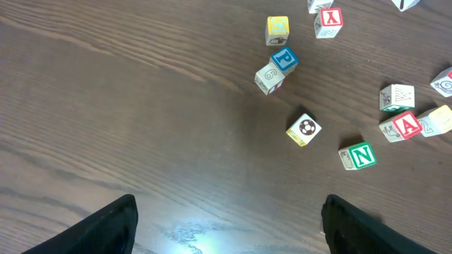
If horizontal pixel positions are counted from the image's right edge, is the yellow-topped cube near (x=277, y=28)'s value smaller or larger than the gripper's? Smaller
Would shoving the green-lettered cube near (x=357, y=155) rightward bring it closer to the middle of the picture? No
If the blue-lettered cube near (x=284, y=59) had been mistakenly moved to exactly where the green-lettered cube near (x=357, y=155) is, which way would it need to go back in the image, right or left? Left
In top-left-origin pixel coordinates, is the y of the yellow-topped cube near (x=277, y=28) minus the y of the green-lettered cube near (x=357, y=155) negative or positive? Negative
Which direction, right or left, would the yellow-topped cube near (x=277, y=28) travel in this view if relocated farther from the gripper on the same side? Right
